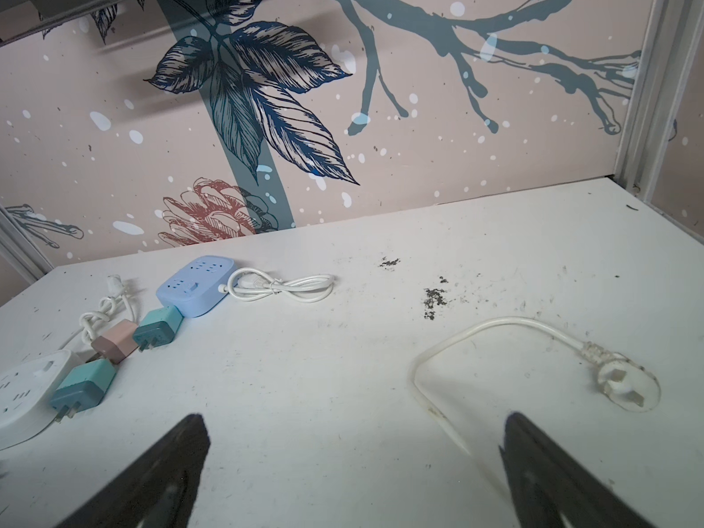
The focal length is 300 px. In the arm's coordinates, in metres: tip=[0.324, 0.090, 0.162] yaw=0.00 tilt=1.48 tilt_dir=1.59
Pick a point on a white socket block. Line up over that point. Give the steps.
White socket block: at (6, 415)
Where the gripper would land: below the picture
Error right in the picture ~ -0.390 m
Error up in the picture ~ 0.131 m
Picture right, in the arm's axes = (cos(yaw), sin(yaw)) = (cos(0.00), sin(0.00)) = (1.000, 0.000)
Picture up, in the arm's axes = (-sin(yaw), cos(yaw)) = (0.000, 1.000)
Move = error right * picture right + error up * picture up = -0.390 * (1.000, 0.000) + 0.131 * (0.000, 1.000) = (-0.390, 0.131) m
Goal = tip + move = (0.324, 0.090) + (-0.390, 0.131) = (-0.066, 0.221) m
Distance to move = sqrt((-0.390)**2 + 0.131**2) = 0.411 m
Lined up before moving (within 0.02 m)? 0.411 >= 0.02, so no
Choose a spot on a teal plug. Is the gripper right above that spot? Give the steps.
Teal plug: at (155, 332)
Where the gripper would land: below the picture
Error right in the picture ~ -0.279 m
Error up in the picture ~ 0.221 m
Picture right, in the arm's axes = (cos(yaw), sin(yaw)) = (cos(0.00), sin(0.00)) = (1.000, 0.000)
Picture up, in the arm's axes = (-sin(yaw), cos(yaw)) = (0.000, 1.000)
Move = error right * picture right + error up * picture up = -0.279 * (1.000, 0.000) + 0.221 * (0.000, 1.000) = (-0.279, 0.221) m
Goal = tip + move = (0.324, 0.090) + (-0.279, 0.221) = (0.045, 0.311) m
Distance to move = sqrt((-0.279)**2 + 0.221**2) = 0.356 m
Lined up (within 0.02 m)? 0.356 >= 0.02, so no
